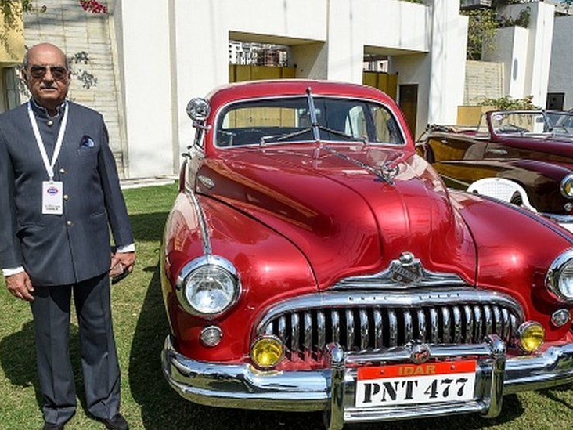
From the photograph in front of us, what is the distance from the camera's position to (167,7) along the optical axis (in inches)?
408

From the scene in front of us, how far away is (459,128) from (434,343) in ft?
21.5

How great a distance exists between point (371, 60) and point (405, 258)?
54.4 feet

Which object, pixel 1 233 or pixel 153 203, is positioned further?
pixel 153 203

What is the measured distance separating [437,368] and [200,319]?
938 millimetres

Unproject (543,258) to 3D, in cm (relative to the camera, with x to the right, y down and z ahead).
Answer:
(112, 19, 238)

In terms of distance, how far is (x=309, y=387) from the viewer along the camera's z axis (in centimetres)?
204

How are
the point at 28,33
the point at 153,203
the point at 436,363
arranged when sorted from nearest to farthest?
the point at 436,363 → the point at 153,203 → the point at 28,33

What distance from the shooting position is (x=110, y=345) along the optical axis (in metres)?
2.61

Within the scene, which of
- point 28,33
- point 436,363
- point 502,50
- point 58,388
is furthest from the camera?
point 502,50

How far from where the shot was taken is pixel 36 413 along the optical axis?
266 centimetres

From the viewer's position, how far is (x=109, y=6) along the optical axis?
1047 centimetres

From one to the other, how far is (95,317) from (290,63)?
11.7m

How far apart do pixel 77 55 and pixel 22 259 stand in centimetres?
890

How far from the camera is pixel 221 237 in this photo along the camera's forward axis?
2328mm

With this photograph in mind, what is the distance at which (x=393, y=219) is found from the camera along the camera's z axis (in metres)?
2.24

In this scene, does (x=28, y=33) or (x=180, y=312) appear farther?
(x=28, y=33)

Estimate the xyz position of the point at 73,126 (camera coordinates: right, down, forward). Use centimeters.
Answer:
(-91, -38, 232)

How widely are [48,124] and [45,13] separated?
29.6ft

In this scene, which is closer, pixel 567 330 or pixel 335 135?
pixel 567 330

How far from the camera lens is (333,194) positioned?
7.89 ft

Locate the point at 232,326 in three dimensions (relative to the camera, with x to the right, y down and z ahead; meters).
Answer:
(-0.21, 0.43, 2.12)

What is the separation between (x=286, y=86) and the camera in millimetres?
3748
